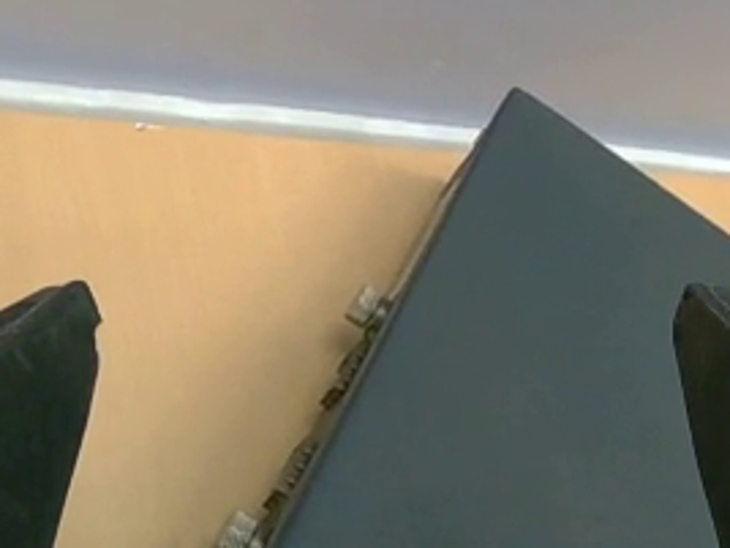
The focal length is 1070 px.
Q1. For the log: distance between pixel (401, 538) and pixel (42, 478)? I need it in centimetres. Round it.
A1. Approximately 9 cm.

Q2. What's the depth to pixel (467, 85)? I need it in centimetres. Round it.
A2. 33 cm, roughly.

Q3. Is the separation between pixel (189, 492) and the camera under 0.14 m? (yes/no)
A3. no

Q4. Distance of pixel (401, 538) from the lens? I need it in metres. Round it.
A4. It's about 0.21 m away.

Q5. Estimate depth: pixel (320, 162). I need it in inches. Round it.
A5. About 12 in from the camera.

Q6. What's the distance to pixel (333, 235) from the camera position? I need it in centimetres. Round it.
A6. The depth is 29 cm.

